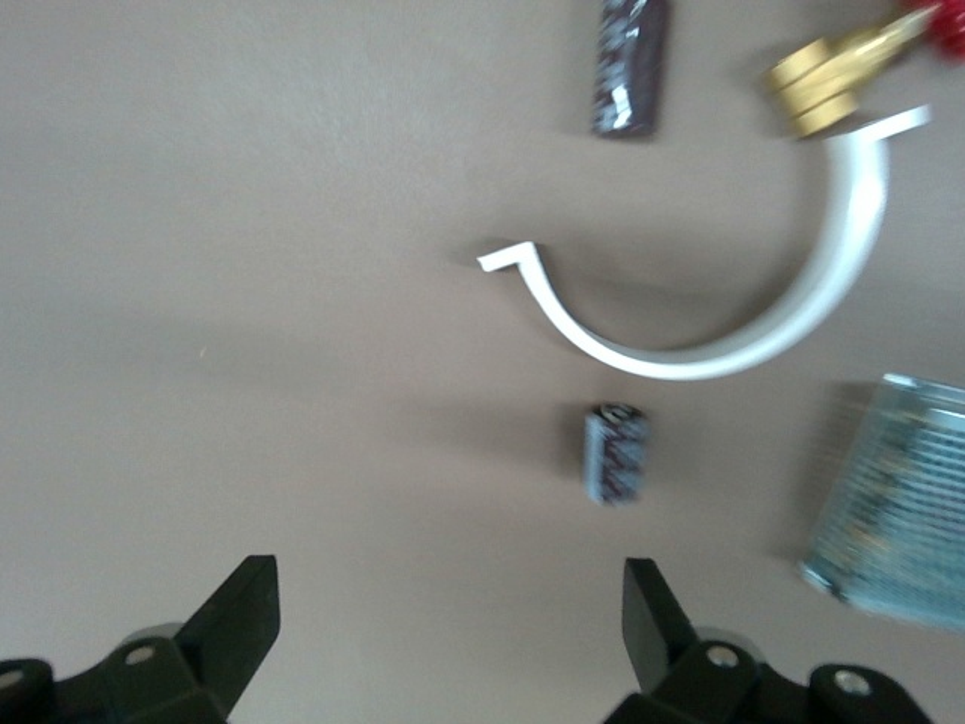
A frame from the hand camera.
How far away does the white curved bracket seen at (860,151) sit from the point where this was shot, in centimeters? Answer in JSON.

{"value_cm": 25.5}

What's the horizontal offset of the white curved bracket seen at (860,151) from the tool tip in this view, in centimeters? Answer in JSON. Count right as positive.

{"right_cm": 17.4}

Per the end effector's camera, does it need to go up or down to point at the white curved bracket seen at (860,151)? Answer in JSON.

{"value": "up"}

